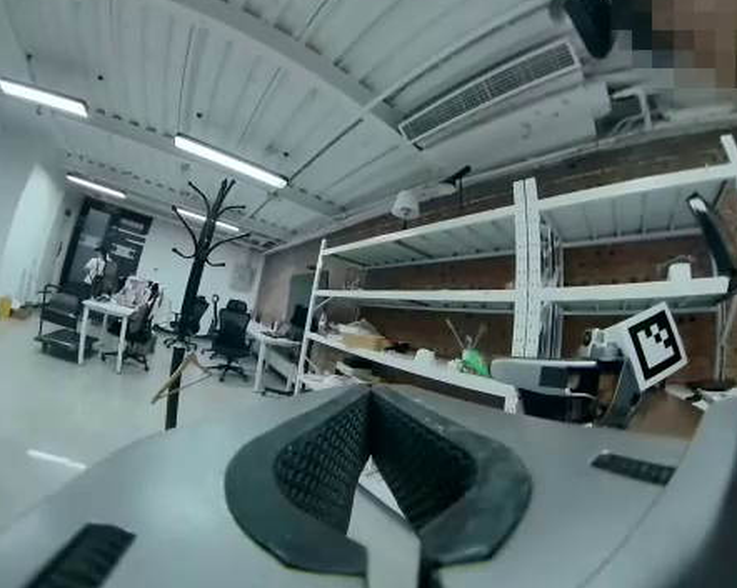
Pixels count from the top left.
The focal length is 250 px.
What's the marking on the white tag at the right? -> a black and white square fiducial pattern
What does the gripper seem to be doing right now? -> It isn't clearly handling anything, and seems to be just moving or held up in the room.
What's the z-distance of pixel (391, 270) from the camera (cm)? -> 264 centimetres
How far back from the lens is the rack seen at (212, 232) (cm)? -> 98 centimetres
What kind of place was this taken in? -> an office or workshop room
